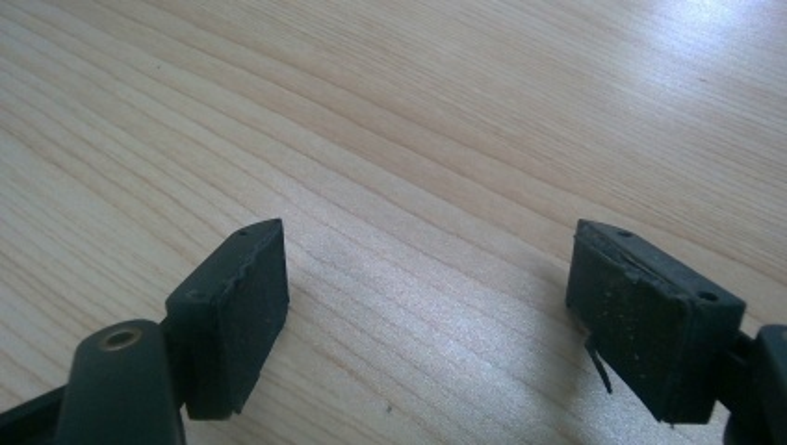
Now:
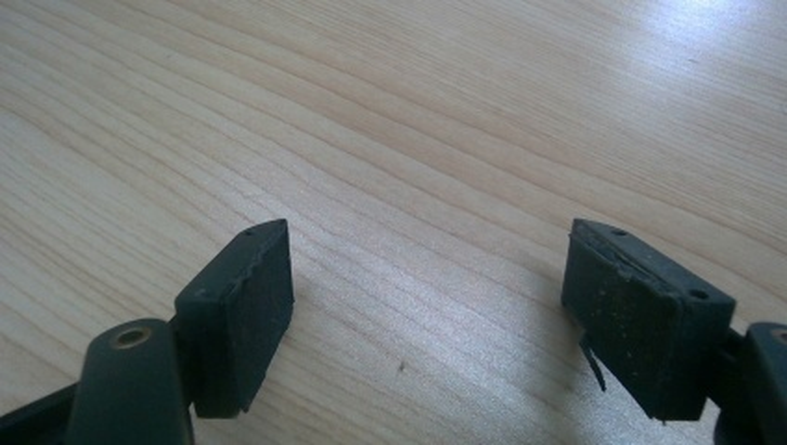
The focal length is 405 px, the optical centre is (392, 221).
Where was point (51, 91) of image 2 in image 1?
[36, 103]
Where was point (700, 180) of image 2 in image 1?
[708, 209]
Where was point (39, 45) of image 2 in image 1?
[26, 53]
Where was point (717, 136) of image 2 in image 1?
[726, 161]
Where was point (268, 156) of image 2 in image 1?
[257, 176]
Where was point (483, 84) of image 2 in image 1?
[483, 102]
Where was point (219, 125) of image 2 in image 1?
[208, 141]
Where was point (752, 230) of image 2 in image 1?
[762, 265]
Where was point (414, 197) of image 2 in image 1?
[408, 223]
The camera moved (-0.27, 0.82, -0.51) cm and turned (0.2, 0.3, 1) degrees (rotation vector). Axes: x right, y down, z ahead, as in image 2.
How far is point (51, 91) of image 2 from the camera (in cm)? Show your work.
In image 1: (36, 103)
Lens distortion: small
With the camera's turn undone = (36, 103) rotated by (-0.2, -0.3, -1) degrees = (31, 110)
Parallax in x = 31 − 51 = -20 px
Pixels from centre = 31 − 392 = -361 px
Depth = (focal length × move right − pixels from centre × move ahead) / parallax = (405 × (-0.27) − (-361) × (-0.51)) / (-20) = (-109.35 − 184.11) / (-20) = -293.46 / (-20) = 14.7 cm
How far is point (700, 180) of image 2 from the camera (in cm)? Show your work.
In image 1: (708, 209)
Lens distortion: small
With the camera's turn undone = (708, 209) rotated by (-0.2, -0.3, -1) degrees = (704, 205)
Parallax in y = 205 − 180 = 25 px
Pixels from centre = 205 − 221 = -16 px
Depth = (focal length × move down − pixels from centre × move ahead) / parallax = (405 × 0.82 − (-16) × (-0.51)) / 25 = (332.1 − 8.16) / 25 = 323.94 / 25 = 13.0 cm
